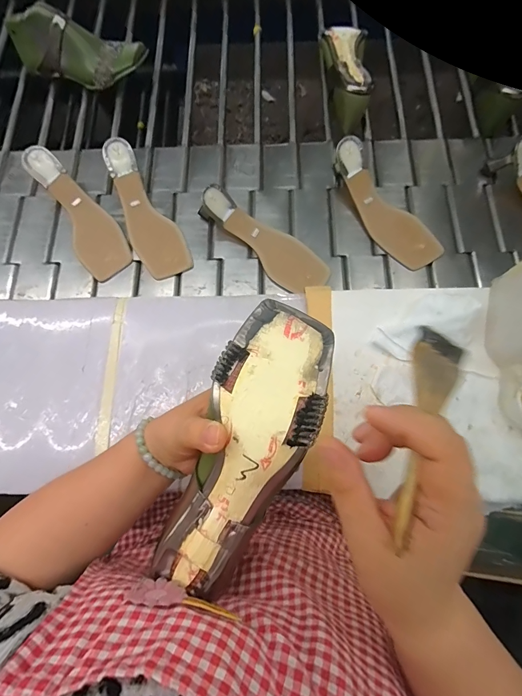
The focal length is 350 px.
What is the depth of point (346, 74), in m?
0.565
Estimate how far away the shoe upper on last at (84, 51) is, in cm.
60.0
